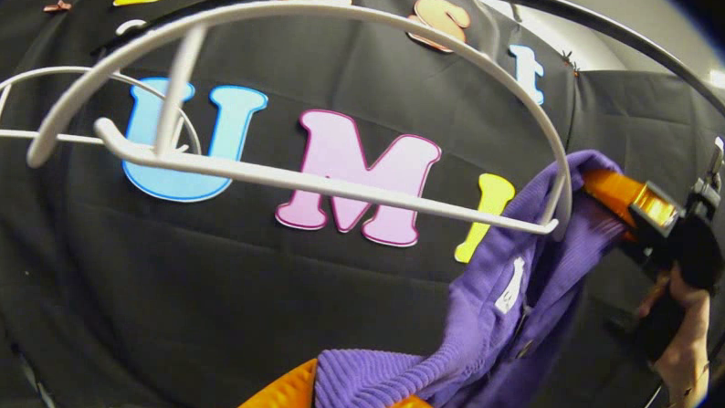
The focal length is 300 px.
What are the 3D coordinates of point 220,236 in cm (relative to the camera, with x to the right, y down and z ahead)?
(-30.2, 7.7, 56.6)

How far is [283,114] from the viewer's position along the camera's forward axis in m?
0.611

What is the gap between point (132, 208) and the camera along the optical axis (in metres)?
0.512

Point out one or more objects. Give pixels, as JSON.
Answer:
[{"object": "dark rail", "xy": [568, 8]}, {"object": "purple knitted garment", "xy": [478, 320]}, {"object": "white hanger", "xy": [296, 101]}]

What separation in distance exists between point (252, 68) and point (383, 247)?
56.5 centimetres

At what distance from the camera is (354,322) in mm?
634

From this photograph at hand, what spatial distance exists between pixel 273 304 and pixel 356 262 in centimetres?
21.6

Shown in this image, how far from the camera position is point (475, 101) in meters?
0.734

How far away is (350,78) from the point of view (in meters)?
0.644

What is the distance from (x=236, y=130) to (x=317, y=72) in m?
0.244

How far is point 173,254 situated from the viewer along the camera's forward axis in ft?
1.771

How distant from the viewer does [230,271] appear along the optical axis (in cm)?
57.0

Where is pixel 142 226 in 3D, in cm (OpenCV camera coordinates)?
(-49.2, 5.1, 52.1)

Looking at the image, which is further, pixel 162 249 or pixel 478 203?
pixel 478 203

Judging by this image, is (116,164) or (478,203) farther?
(478,203)

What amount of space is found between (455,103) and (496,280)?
723 mm

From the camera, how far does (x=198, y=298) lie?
1.793ft
